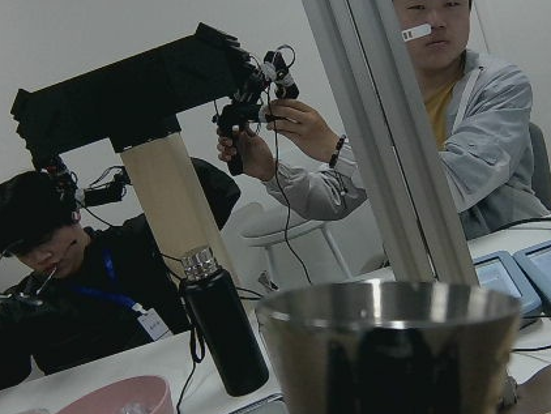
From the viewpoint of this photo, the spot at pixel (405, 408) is 185 mm away.
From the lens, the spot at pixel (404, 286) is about 301 mm away.
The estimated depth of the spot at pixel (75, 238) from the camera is 1477 mm.
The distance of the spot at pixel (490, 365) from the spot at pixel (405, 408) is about 34 mm.
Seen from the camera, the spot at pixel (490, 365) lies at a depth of 195 mm.
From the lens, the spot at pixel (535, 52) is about 2235 mm away.
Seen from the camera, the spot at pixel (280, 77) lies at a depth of 1117 mm.
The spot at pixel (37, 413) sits 1016 mm from the camera.
